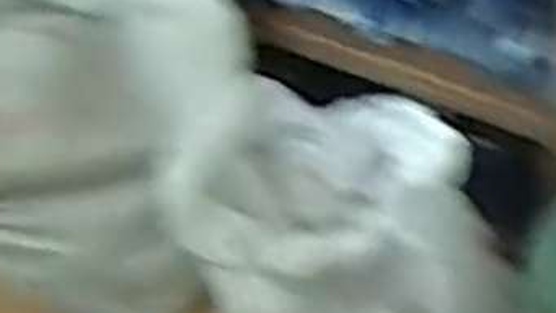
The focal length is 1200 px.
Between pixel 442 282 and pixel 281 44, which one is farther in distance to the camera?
pixel 281 44

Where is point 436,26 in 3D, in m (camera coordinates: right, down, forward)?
(0.249, -0.204, 1.871)

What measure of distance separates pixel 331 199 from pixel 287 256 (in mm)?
114

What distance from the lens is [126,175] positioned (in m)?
1.818

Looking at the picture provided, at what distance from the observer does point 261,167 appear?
1.729 meters

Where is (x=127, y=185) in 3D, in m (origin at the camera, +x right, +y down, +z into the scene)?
(-0.226, 0.043, 1.824)

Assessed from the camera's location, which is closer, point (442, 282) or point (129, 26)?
point (442, 282)

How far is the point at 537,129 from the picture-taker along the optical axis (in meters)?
1.667

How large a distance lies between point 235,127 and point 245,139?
5.0cm

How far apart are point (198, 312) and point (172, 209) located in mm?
293

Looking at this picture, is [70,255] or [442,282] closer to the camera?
[442,282]

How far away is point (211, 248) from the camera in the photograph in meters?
1.762

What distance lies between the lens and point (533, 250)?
1.628 metres

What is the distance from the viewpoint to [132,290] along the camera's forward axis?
1.916 metres

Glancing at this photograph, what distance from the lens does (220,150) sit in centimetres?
173.4

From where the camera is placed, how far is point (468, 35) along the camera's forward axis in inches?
72.84

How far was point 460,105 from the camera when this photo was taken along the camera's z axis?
172.6cm

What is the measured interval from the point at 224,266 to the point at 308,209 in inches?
5.87

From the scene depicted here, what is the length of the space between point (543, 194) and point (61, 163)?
0.722 metres

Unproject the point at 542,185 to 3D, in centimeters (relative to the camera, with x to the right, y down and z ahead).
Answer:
(37.6, 4.1, 168.7)

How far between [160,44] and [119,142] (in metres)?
0.160
